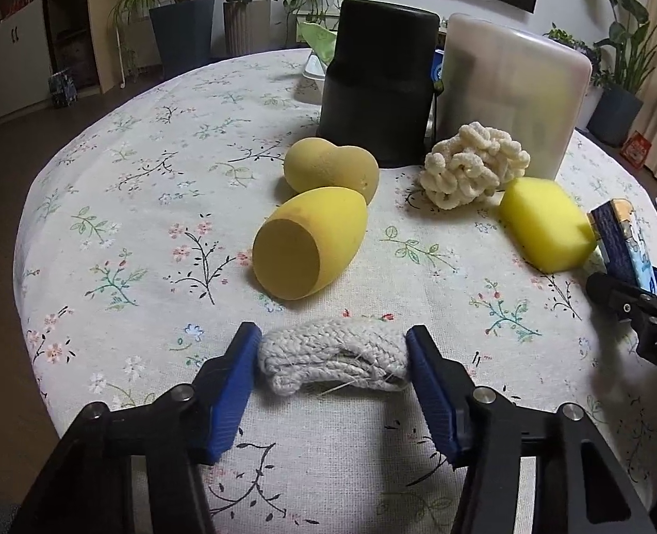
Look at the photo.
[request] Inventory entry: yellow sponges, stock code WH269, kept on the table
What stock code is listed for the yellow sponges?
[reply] The stock code listed for the yellow sponges is WH269.
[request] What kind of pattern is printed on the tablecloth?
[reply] Floral
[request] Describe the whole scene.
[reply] A gripper with blue pads is in front of a bundle of pale cord on a table covered with a printed white cloth. Behind the bundle are several yellow sponges, a knotted cream-coloured bundle, a black container and a translucent container. Potted plants stand in the background.
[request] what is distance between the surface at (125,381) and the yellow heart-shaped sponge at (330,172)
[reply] 0.136 metres
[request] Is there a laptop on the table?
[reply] No, there is no laptop on the table.
